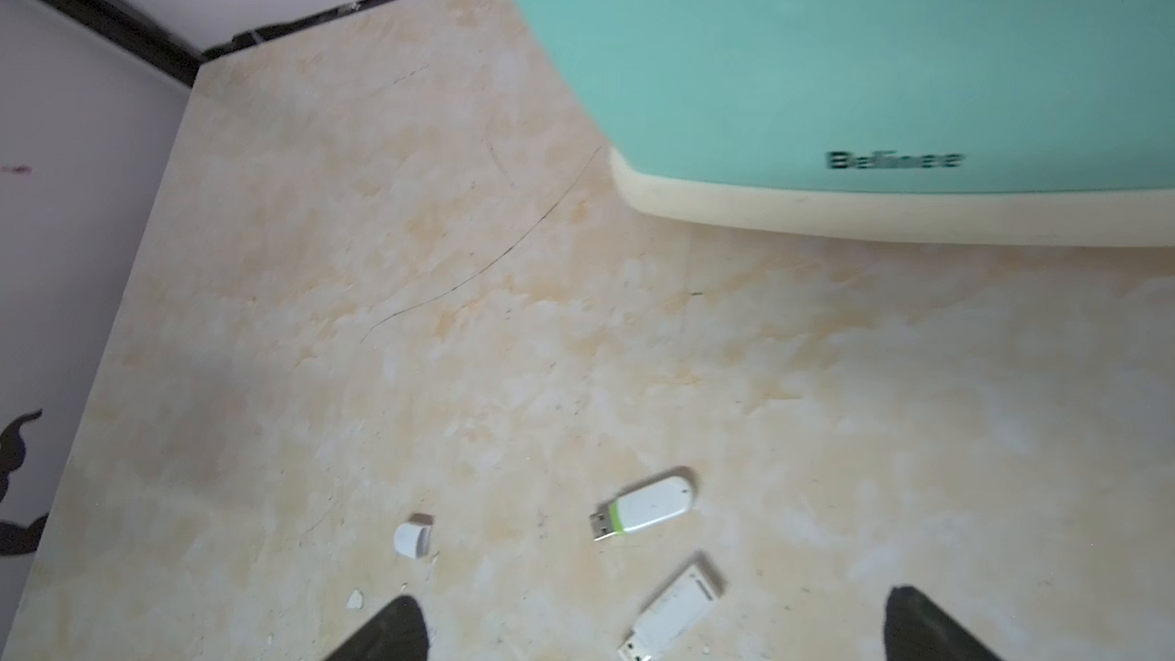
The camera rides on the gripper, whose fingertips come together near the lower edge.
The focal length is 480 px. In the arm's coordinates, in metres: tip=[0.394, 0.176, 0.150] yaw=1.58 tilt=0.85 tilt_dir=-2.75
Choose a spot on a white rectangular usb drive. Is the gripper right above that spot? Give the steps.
White rectangular usb drive: pixel (681, 605)
Going straight down, the gripper lands at: (771, 560)
Gap right in the image ~ -0.041 m
Gap up in the image ~ -0.020 m
Image right, in the arm's axes = (cos(yaw), sin(yaw)) = (cos(1.58), sin(1.58)) = (-0.009, 1.000)
Image up, in the arm's axes = (-sin(yaw), cos(yaw)) = (-1.000, -0.009)
Move = gap right * image right + gap up * image up = -0.041 * (-0.009, 1.000) + (-0.020) * (-1.000, -0.009) = (0.020, -0.041) m
Goal = tip + move = (0.394, 0.176) + (0.020, -0.041) = (0.414, 0.135) m
Distance to move = sqrt(0.020**2 + (-0.041)**2) = 0.046 m
Lined up (within 0.02 m)? 0.046 >= 0.02, so no
